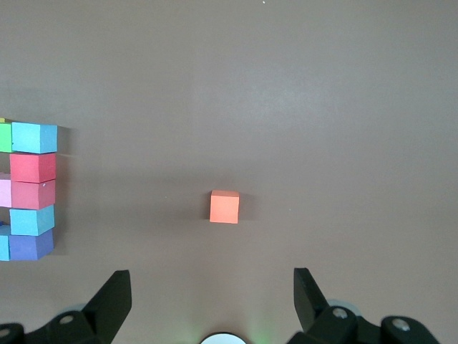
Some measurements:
tool tip to the orange block at pixel [225, 201], distance please
In centimeters, please. Roughly is fine. Don't use digits.
Answer:
forty-four centimetres
